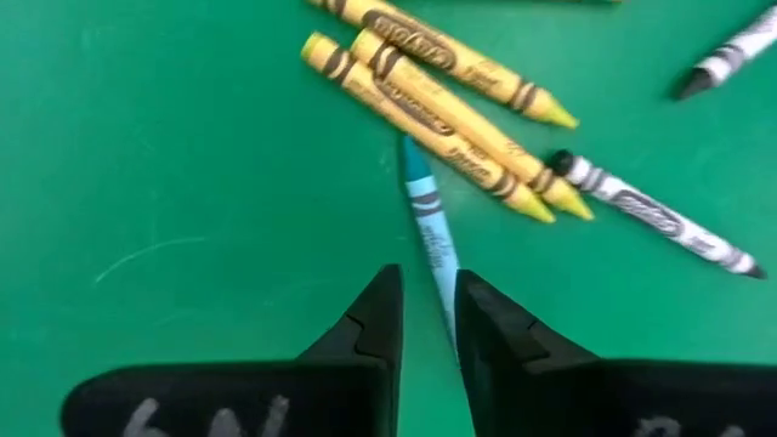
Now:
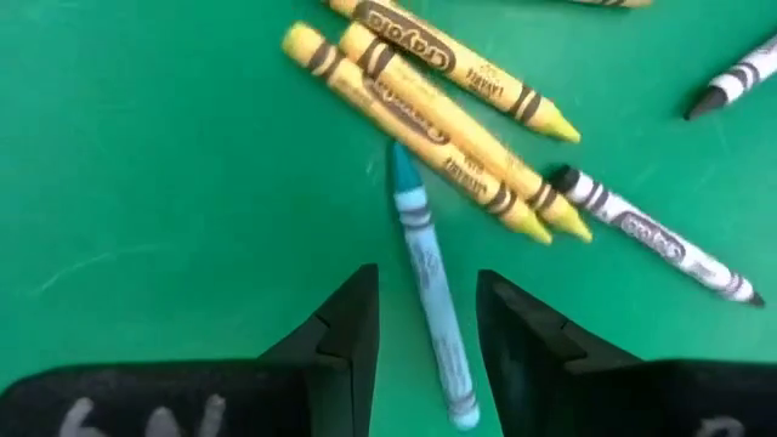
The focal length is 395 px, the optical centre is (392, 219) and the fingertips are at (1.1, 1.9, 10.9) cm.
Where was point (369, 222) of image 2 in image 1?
[385, 209]
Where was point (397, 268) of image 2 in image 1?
[412, 251]
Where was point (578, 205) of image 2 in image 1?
[577, 186]
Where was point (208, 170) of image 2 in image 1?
[240, 167]
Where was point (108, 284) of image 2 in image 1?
[155, 274]
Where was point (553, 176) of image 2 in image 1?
[552, 160]
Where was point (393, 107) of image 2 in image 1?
[402, 104]
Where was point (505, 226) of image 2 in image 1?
[509, 208]
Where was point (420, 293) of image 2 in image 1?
[434, 271]
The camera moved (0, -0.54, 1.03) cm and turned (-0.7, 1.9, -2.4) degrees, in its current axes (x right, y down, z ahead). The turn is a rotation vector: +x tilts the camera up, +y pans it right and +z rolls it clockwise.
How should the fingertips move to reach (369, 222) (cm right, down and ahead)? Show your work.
Match in image 1: (385, 209)
Lens distortion: small, but the point shifts too little to triangulate reliably
Depth by eye ≈ 10.8 cm
Right of the camera = (x − centre x) × depth / focal length = (369 − 392) × 10.8 / 395 = -0.6 cm
Down from the camera = (y − centre y) × depth / focal length = (222 − 219) × 10.8 / 395 = 0.1 cm
Offset = (right, down, depth) − fingertips = (-0.6, 0.1, 10.8) − (1.1, 1.9, 10.9) = (-1.7, -1.8, -0.1) cm
Would the fingertips close on that exact spot? maybe
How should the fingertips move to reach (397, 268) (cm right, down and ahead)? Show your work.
Match in image 1: (412, 251)
Lens distortion: small
With the camera's turn undone = (412, 251) rotated by (0.7, -1.9, 2.4) degrees = (398, 247)
Shift in y = 247 − 268 = -21 px
Pixels from centre = 247 − 219 = 28 px
Depth = (focal length × move down − pixels from centre × move ahead) / shift = (395 × (-0.54) − 28 × 1.03) / (-21) = (-213.3 − 28.84) / (-21) = -242.14 / (-21) = 11.5 cm
Right of the camera = (x − centre x) × depth / focal length = (397 − 392) × 11.5 / 395 = 0.1 cm
Down from the camera = (y − centre y) × depth / focal length = (268 − 219) × 11.5 / 395 = 1.4 cm
Offset = (right, down, depth) − fingertips = (0.1, 1.4, 11.5) − (1.1, 1.9, 10.9) = (-1.0, -0.5, 0.6) cm
Would the fingertips close on that exact spot? maybe
